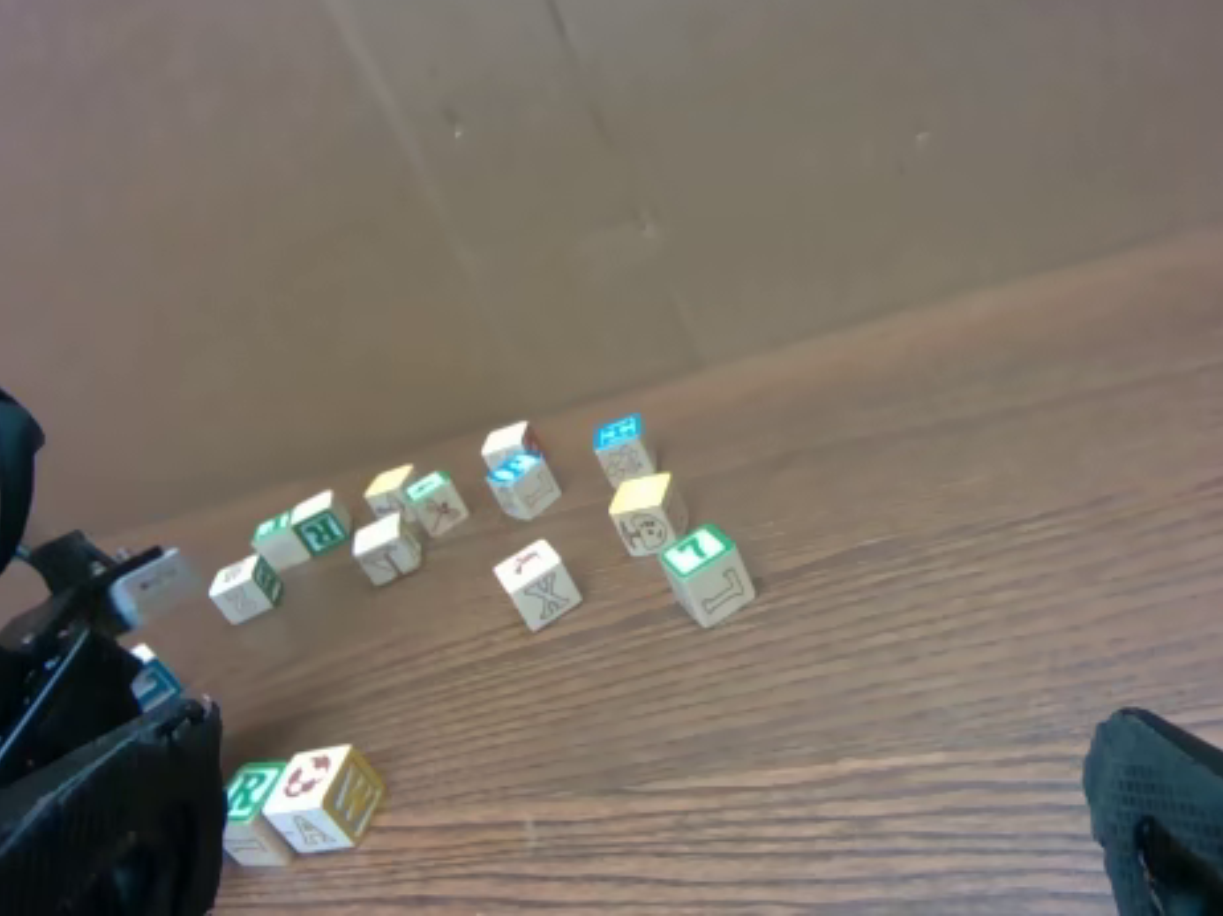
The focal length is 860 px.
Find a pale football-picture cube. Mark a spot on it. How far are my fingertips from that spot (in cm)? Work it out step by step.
Where the fingertips would meet: pixel (678, 751), depth ≈ 9.5 cm
Pale football-picture cube: pixel (533, 573), depth ≈ 43.1 cm
Ahead = object depth - fingertip depth = 43.1 - 9.5 = 33.6 cm
Right of the fingertips ≈ -7.4 cm
Down from the fingertips ≈ 3.4 cm
Total distance = sqrt(ahead^2 + right^2 + down^2) = sqrt(33.6^2 + (-7.4)^2 + 3.4^2) = 34.6 cm
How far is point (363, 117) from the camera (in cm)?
59.3
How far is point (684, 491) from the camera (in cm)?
50.5
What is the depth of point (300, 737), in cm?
43.9
